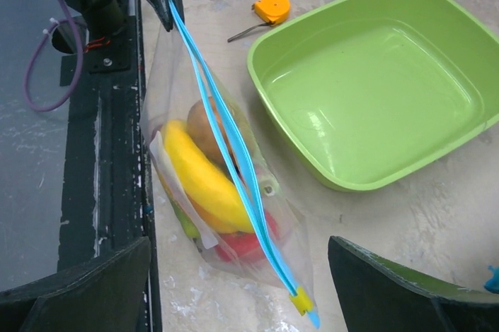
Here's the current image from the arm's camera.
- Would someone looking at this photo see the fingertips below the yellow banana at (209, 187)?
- yes
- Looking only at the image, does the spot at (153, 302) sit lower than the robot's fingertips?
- yes
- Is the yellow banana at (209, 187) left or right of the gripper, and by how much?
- 26 millimeters to the left
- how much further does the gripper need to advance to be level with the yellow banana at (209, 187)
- 107 millimeters
